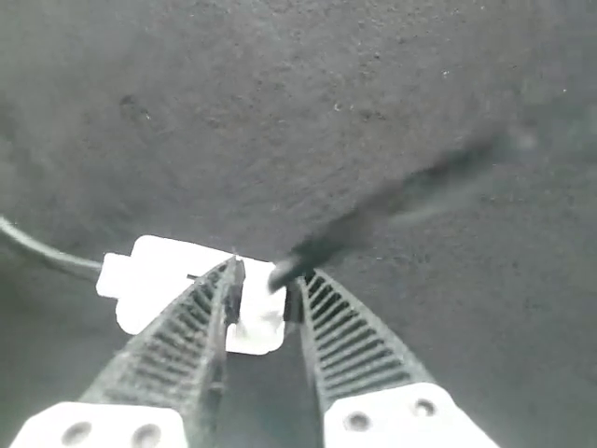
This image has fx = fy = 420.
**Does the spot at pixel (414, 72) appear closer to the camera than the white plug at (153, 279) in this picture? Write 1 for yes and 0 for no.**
0

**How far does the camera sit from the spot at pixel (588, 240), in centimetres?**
About 16.9 cm.

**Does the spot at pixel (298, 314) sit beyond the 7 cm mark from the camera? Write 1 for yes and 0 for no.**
1

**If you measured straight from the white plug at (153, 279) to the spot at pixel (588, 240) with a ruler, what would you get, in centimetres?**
About 16.5 cm.

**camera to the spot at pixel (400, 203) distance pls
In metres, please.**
About 0.162 m.

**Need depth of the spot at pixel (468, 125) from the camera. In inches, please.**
About 6.8 in.

